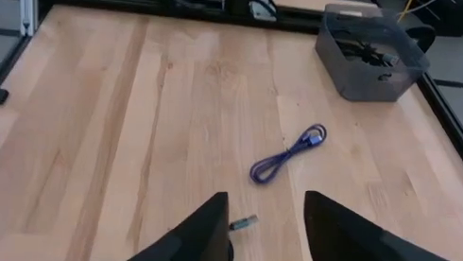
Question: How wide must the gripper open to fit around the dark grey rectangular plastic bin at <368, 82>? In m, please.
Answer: ~0.219 meters

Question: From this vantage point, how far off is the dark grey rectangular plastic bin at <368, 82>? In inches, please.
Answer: ~19.7 inches

